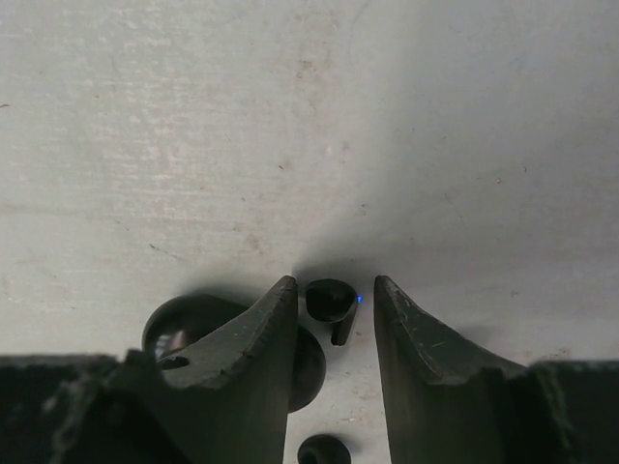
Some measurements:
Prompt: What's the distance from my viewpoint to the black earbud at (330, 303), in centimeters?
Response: About 14.6 cm from the camera.

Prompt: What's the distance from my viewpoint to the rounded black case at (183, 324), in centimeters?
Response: About 14.2 cm from the camera.

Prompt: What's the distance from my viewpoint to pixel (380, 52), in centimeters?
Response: About 11.2 cm from the camera.

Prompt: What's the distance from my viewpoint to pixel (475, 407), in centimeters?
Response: About 4.6 cm from the camera.

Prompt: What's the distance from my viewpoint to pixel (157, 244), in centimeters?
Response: About 15.0 cm from the camera.

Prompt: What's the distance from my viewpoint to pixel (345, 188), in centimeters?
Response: About 13.2 cm from the camera.

